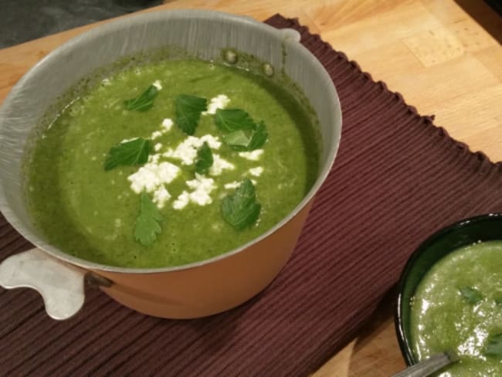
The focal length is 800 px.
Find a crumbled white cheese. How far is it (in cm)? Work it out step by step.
Location: (153, 176)
Edge pixels: (130, 184), (178, 168)
Size in the image = √((178 - 130)² + (184 - 168)²) = 51 px
Real size ≈ 3.1 cm
Depth = focal length × real size / size in the image = 800 × 3.1 / 51 = 48.6 cm
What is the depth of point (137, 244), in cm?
47.2
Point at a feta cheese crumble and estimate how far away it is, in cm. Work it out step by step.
Location: (191, 148)
Edge pixels: (164, 156), (217, 138)
Size in the image = √((217 - 164)² + (156 - 138)²) = 56 px
Real size ≈ 3.5 cm
Depth = focal length × real size / size in the image = 800 × 3.5 / 56 = 50.0 cm
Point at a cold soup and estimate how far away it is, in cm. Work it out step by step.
Location: (170, 163)
Edge pixels: (28, 195), (316, 133)
Size in the image = √((316 - 28)² + (195 - 133)²) = 295 px
Real size ≈ 18.6 cm
Depth = focal length × real size / size in the image = 800 × 18.6 / 295 = 50.4 cm
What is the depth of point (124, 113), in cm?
54.3
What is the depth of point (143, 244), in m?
0.47
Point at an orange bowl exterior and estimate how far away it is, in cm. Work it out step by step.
Location: (208, 279)
Edge pixels: (119, 302), (292, 251)
Size in the image = √((292 - 119)² + (302 - 251)²) = 180 px
Real size ≈ 10.0 cm
Depth = focal length × real size / size in the image = 800 × 10.0 / 180 = 44.4 cm
